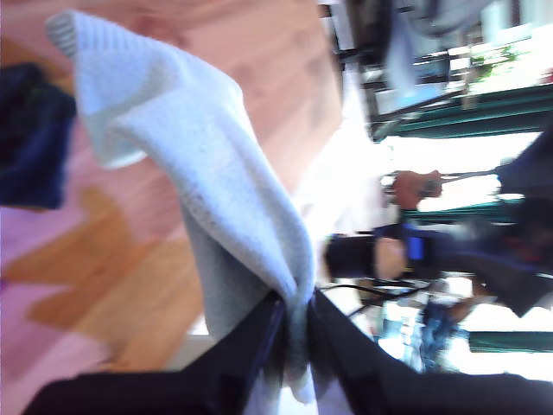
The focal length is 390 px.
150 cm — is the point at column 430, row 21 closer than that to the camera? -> no
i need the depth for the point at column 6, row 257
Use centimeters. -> About 22 cm.
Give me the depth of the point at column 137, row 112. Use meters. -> It's 0.12 m away.
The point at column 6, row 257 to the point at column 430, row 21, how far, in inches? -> Just about 85 in.
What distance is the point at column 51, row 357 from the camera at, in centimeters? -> 24 cm or so.
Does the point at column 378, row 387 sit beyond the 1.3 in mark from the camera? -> yes
